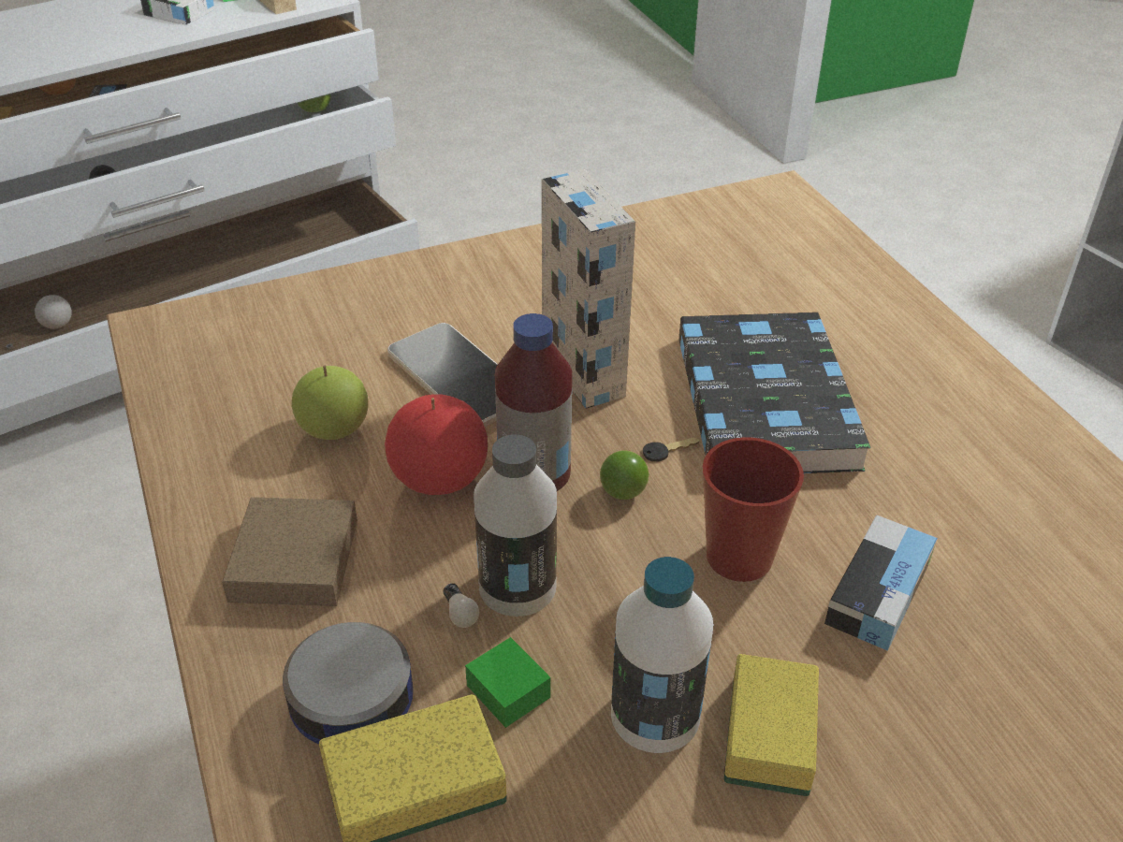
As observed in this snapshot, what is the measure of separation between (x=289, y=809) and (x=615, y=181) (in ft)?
6.727

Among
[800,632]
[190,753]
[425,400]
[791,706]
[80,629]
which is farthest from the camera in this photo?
[80,629]

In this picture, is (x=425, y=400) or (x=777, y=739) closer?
(x=777, y=739)

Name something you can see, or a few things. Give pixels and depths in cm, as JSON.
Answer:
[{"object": "box", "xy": [291, 552], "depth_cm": 88.5}]

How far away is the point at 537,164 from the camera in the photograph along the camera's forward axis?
8.801 feet

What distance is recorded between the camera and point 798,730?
0.763 m

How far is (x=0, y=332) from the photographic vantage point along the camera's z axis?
1.986m

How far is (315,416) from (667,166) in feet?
6.071

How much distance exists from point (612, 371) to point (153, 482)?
0.398 metres

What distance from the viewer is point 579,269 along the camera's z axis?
3.187 ft

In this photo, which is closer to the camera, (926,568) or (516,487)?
(516,487)

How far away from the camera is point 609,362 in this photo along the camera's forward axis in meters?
1.027

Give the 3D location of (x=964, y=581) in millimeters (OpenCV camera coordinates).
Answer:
(307, 122, 899)

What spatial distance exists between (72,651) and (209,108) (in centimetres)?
85.6

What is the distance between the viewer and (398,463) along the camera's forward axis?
92.8cm

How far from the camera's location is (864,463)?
0.988m

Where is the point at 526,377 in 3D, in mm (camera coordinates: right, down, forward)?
(-27, -33, 894)

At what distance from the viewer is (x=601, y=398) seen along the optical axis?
3.443 feet
